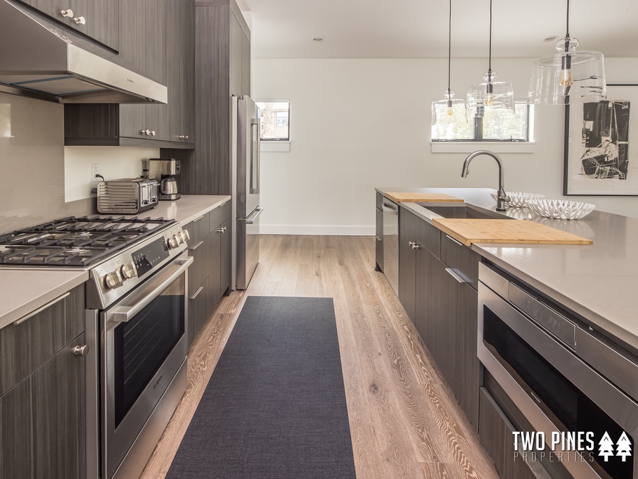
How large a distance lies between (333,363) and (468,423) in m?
0.86

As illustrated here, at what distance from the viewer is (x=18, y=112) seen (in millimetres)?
2074

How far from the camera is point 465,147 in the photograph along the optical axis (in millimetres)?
7562

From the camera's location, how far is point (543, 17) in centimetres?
533

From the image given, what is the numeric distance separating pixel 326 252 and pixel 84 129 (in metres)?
4.04

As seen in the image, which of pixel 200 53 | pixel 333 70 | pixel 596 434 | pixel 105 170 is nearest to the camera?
pixel 596 434

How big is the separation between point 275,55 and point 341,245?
280 cm

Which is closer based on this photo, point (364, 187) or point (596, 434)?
point (596, 434)

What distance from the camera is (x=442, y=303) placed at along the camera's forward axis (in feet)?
8.14

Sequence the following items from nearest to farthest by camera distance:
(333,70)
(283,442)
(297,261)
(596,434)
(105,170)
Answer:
1. (596,434)
2. (283,442)
3. (105,170)
4. (297,261)
5. (333,70)

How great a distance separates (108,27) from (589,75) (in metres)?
2.15

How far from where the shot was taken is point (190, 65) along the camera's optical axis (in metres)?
3.84

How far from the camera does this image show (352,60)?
7.39 m

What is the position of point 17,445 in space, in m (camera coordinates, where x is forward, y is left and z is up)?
(1.06, 0.63, -0.43)

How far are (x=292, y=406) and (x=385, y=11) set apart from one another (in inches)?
165

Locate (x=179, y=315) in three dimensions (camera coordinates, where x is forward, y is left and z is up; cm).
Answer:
(226, 61, -33)

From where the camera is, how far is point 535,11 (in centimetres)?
512

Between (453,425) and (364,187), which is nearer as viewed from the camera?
(453,425)

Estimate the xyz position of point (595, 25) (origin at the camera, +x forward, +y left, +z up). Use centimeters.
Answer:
(562, -297, 229)

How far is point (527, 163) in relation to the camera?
758cm

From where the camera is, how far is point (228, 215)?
13.4 feet

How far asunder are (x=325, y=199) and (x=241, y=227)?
354cm

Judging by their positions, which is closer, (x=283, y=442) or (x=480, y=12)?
(x=283, y=442)
